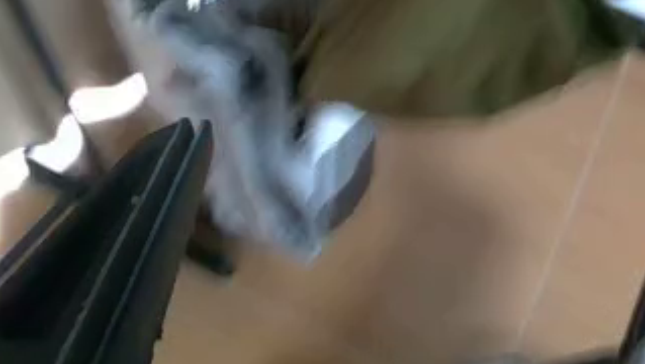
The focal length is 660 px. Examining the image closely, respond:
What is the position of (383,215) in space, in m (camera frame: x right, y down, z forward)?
(0.098, 0.051, 1.052)

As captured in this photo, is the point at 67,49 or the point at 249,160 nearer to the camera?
the point at 249,160

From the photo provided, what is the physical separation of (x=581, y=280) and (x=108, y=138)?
0.80 metres

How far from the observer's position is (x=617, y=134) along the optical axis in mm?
1138

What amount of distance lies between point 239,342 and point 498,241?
0.41m

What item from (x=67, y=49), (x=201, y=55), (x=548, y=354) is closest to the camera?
(x=201, y=55)

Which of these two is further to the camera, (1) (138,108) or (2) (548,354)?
(1) (138,108)

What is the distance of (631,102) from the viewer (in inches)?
46.52

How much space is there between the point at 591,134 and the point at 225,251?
0.66 m

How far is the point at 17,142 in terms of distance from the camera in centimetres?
108.1

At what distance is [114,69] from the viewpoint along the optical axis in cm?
117.8

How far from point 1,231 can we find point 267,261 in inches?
15.83

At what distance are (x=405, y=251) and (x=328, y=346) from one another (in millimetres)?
188

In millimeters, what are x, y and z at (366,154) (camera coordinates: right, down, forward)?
(64, -40, 927)

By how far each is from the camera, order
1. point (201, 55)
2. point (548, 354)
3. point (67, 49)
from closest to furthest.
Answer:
point (201, 55) < point (548, 354) < point (67, 49)

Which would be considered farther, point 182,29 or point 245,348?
point 245,348

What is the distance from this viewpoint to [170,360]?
94.1cm

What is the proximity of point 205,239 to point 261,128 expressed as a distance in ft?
1.61

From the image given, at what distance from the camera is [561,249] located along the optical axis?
1.01 m

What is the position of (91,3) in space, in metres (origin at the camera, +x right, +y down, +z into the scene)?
(-0.354, -0.280, 1.071)

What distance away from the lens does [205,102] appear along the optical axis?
0.55 metres

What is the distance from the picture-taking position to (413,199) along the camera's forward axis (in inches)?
42.09

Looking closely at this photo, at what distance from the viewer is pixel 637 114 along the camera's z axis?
1166mm
